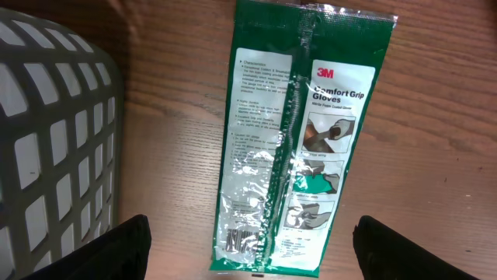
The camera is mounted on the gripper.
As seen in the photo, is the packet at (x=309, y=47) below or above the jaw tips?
Above

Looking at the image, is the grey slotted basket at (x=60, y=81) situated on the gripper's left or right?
Left

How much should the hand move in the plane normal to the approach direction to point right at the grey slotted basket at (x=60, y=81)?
Left by 0.101 m; up by 0.042 m

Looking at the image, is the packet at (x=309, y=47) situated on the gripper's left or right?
Right

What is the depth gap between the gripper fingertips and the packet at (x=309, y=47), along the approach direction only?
0.168 m

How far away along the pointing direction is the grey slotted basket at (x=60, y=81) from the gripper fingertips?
0.064 m

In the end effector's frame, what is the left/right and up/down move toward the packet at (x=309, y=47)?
Right by 0.054 m; up by 0.047 m

